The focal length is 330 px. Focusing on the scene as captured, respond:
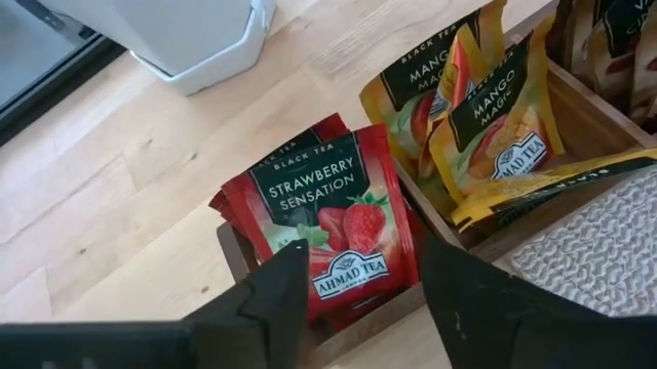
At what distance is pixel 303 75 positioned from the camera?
251 mm

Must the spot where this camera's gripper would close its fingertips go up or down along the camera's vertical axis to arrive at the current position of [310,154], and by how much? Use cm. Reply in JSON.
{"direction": "up", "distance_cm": 3.3}

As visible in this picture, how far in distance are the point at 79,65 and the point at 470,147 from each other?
36.6 cm

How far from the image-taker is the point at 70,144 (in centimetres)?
30.3

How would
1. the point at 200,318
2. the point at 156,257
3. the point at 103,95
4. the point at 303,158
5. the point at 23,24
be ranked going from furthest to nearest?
1. the point at 23,24
2. the point at 103,95
3. the point at 156,257
4. the point at 303,158
5. the point at 200,318

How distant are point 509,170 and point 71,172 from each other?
338 millimetres

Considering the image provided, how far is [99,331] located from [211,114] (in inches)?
9.86

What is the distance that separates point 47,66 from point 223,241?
0.313 meters

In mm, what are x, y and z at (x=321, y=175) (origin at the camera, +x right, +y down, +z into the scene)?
(-4, -5, 134)

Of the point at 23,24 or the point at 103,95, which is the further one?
the point at 23,24

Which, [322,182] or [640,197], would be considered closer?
[322,182]

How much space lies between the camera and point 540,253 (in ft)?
0.539

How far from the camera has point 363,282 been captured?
12.9 centimetres

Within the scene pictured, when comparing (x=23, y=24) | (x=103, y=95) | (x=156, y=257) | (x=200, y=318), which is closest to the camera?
(x=200, y=318)

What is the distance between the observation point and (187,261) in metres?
0.222

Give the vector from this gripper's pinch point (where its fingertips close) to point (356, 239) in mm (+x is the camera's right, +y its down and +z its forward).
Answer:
(0, 1, 24)

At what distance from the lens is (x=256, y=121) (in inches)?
9.77

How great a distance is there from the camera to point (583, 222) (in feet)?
0.532

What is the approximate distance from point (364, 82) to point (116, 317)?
23.4 cm

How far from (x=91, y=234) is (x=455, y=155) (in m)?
0.271

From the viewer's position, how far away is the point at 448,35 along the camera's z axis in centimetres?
12.2

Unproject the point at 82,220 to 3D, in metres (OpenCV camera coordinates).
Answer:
(-0.199, 0.026, 0.264)

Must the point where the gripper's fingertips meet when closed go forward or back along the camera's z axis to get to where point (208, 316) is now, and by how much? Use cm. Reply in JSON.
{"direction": "back", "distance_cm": 5.2}

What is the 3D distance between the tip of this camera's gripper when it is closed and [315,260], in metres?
0.031

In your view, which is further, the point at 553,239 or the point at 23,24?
the point at 23,24

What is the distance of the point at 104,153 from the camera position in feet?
0.934

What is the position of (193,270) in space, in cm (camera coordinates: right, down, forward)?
(-9.1, 5.4, 21.9)
